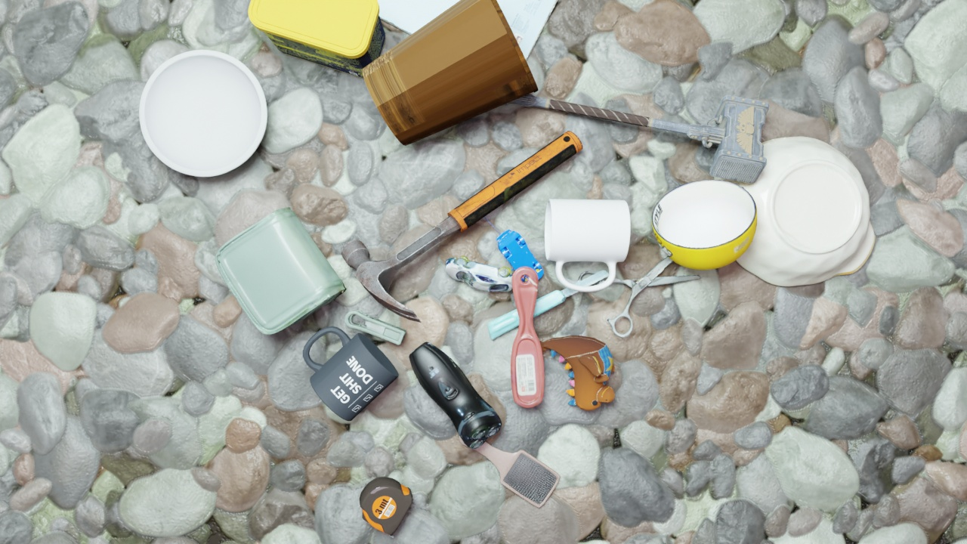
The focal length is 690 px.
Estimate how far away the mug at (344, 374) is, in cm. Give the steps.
Edges: (314, 334), (373, 399)
Actual size parallel to the image plane ≈ 10.5 cm
Size in pixels = √((373 − 314)² + (399 − 334)²) = 88 px
Distance = focal length × actual size / size in pixels = 690 × 10.5 / 88 = 82.3 cm
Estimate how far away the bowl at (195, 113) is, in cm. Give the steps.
Edges: (138, 113), (268, 113)
Actual size parallel to the image plane ≈ 15.6 cm
Size in pixels = 268 − 138 = 130 px
Distance = focal length × actual size / size in pixels = 690 × 15.6 / 130 = 82.8 cm
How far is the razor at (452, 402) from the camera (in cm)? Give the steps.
Edges: (417, 347), (488, 439)
Actual size parallel to the image plane ≈ 14.0 cm
Size in pixels = √((488 − 417)² + (439 − 347)²) = 116 px
Distance = focal length × actual size / size in pixels = 690 × 14.0 / 116 = 83.3 cm
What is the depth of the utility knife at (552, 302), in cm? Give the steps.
Edges: (488, 333), (605, 270)
Actual size parallel to the image plane ≈ 16.3 cm
Size in pixels = √((605 − 488)² + (333 − 270)²) = 133 px
Distance = focal length × actual size / size in pixels = 690 × 16.3 / 133 = 84.6 cm
